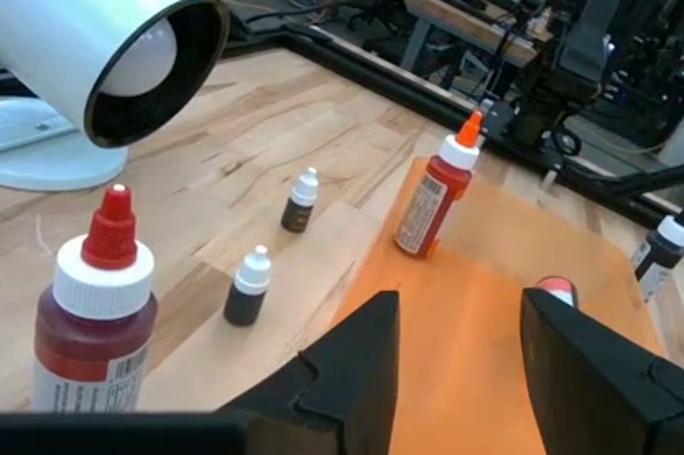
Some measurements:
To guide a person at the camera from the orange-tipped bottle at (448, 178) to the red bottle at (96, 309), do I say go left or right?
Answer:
left
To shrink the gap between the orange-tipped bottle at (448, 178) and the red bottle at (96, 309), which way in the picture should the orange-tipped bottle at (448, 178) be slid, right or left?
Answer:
left
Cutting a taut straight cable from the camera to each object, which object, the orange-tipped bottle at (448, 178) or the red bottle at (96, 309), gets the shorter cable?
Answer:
the red bottle
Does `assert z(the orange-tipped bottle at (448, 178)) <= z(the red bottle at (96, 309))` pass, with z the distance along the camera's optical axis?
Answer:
no
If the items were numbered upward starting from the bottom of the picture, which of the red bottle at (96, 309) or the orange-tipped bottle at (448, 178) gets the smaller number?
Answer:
the red bottle
